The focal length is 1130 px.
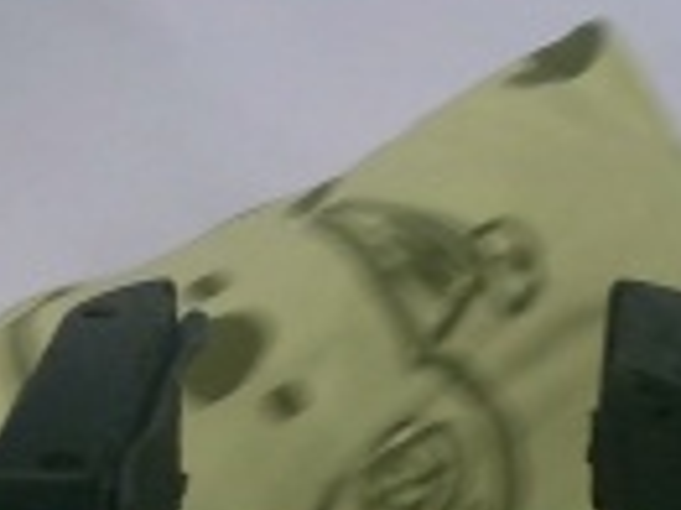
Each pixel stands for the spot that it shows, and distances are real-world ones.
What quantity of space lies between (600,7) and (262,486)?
16.6cm

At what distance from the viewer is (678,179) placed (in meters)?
0.197

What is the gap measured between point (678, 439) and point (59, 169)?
0.182 metres

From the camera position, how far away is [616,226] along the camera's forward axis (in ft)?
0.609

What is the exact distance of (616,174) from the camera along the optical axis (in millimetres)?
193

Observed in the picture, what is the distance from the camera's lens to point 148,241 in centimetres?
23.0

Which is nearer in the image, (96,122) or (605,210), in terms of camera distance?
(605,210)

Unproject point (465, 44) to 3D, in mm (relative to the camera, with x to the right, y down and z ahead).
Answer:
(29, -49, 265)

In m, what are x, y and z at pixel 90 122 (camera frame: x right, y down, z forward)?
(-0.055, -0.029, 0.250)

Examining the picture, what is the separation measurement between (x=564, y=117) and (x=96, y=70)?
11.4cm

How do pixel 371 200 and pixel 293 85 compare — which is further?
pixel 293 85

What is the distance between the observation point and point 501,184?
186mm

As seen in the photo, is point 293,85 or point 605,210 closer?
point 605,210

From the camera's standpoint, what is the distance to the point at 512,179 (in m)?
0.187

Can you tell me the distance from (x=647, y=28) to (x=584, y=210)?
0.324 feet

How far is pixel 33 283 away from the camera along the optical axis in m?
0.223

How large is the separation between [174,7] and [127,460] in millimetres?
213

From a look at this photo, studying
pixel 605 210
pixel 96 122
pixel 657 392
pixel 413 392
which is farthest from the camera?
pixel 96 122

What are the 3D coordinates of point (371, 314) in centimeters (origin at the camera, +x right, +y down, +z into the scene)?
(0.4, 0.9, 16.4)

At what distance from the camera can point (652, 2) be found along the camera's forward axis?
27.4 centimetres

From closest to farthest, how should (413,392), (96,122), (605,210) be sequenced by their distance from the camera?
(413,392) → (605,210) → (96,122)

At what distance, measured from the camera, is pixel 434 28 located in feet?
0.881
